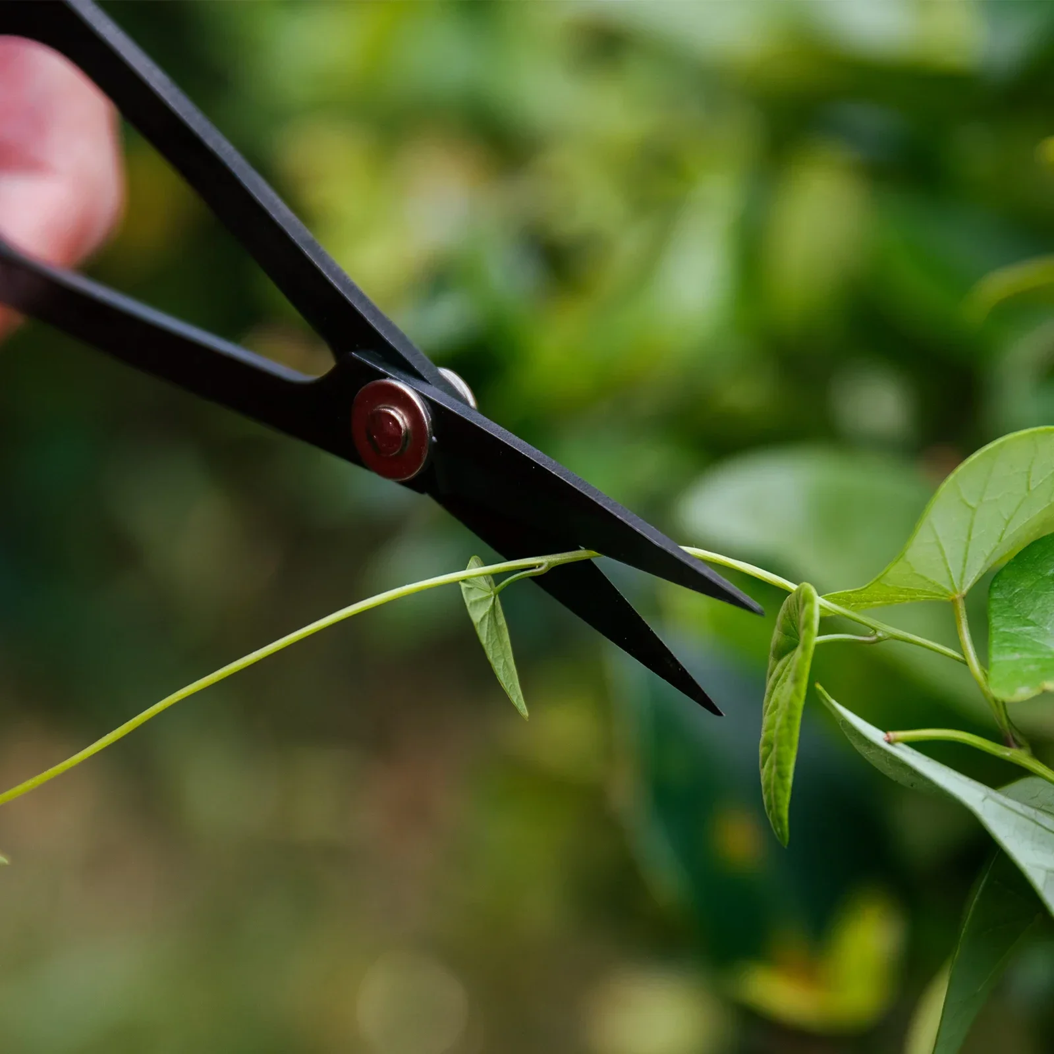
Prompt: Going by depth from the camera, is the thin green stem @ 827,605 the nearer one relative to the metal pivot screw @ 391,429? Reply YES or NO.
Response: YES

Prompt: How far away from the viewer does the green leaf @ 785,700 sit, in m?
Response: 0.178 meters

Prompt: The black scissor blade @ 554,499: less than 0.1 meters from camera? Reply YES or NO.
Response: NO

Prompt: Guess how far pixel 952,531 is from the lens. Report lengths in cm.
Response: 18.8 centimeters

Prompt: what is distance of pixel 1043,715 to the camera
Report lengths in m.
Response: 0.275 meters

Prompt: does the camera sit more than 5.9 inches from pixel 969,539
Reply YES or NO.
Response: YES

